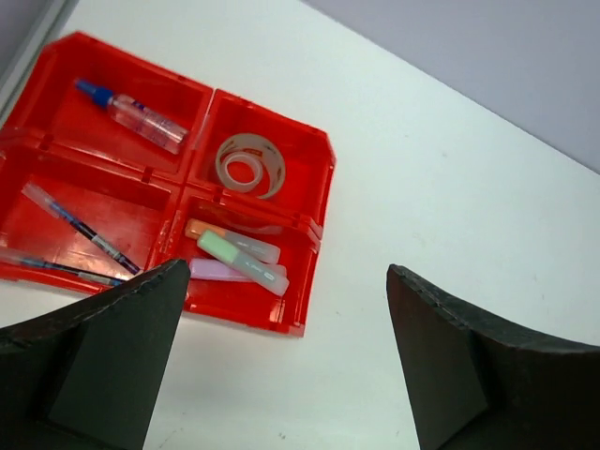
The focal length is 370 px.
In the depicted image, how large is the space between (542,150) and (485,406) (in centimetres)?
85.2

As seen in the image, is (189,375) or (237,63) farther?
(237,63)

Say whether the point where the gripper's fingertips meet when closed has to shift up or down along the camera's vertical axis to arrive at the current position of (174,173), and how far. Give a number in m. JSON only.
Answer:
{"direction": "up", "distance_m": 0.071}

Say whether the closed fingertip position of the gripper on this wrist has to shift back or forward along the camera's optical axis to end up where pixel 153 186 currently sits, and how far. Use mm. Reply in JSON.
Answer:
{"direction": "forward", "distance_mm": 209}

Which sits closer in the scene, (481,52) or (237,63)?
(237,63)

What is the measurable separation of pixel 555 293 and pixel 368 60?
539 mm

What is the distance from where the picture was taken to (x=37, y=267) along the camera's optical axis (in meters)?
0.346

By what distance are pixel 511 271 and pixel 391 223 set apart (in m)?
0.257

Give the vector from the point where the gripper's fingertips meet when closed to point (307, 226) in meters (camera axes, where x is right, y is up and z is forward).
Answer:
(0.015, 0.019, 0.265)

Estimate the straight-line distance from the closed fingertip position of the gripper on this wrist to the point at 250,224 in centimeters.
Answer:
27.7

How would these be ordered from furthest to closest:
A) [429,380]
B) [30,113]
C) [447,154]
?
[447,154] > [30,113] > [429,380]

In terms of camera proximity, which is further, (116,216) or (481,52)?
(481,52)

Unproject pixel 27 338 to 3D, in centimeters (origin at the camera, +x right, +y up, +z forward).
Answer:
(-5.2, -2.1, 6.9)

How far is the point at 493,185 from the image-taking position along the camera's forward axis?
671mm

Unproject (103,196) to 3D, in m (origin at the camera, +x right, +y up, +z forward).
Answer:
(-0.218, 0.036, 0.407)

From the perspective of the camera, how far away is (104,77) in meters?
0.408

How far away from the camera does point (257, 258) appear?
0.446 metres

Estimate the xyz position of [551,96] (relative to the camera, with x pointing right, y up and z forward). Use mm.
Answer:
(451, 237, 653)

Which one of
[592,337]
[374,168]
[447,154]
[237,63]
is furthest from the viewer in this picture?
[592,337]

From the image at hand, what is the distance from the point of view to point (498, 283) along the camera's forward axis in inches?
24.37

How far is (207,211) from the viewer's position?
1.322ft

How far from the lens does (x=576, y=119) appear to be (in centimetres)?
69.1

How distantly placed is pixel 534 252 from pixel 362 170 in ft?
1.255

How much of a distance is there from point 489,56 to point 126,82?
0.559 m

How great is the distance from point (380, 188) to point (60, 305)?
17.22 inches

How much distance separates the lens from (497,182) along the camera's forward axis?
0.676 metres

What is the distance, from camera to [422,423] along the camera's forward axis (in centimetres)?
10.5
